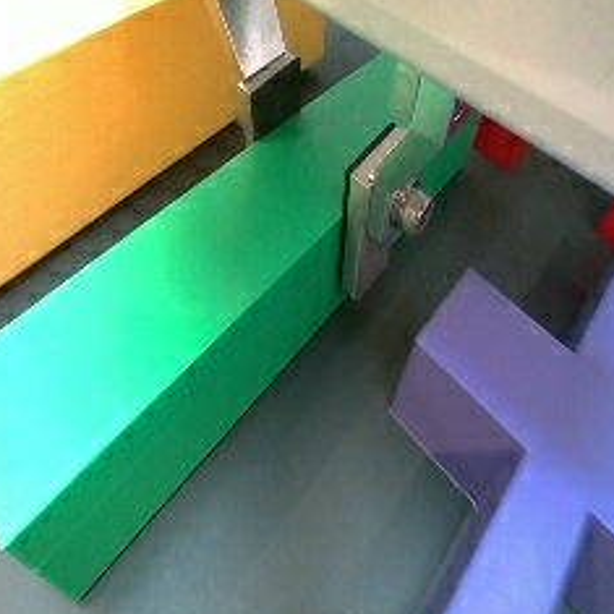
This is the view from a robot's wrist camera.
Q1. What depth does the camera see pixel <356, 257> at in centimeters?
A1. 13.6

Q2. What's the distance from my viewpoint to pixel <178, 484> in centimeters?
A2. 11.5

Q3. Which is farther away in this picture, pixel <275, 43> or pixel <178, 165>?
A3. pixel <178, 165>

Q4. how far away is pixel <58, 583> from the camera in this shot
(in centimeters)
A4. 9.9

